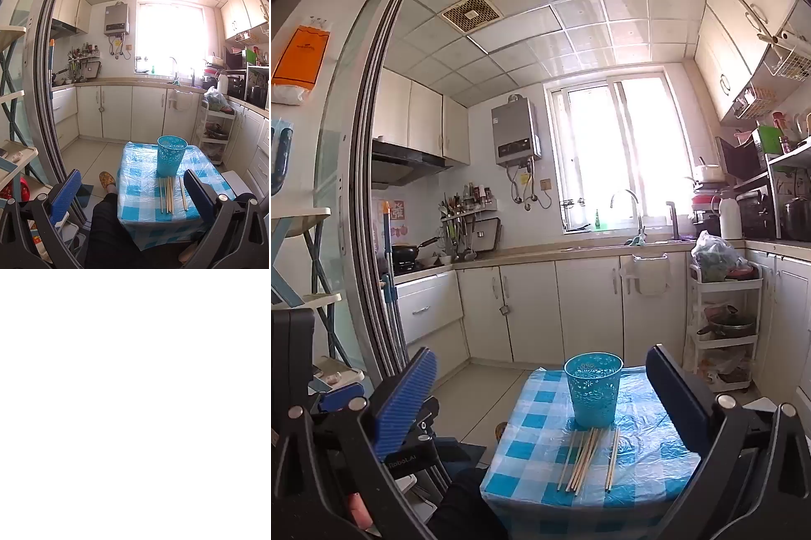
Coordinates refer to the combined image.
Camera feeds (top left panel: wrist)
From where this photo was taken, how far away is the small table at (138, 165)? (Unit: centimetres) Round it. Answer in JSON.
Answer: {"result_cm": 62}
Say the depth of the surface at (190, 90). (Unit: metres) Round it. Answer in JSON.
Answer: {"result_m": 1.19}
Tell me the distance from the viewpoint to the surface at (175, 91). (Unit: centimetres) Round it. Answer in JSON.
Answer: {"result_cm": 115}
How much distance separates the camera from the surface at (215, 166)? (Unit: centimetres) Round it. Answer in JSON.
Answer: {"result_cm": 120}
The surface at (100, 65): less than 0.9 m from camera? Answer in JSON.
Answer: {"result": false}
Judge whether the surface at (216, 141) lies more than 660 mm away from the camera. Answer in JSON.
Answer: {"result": true}
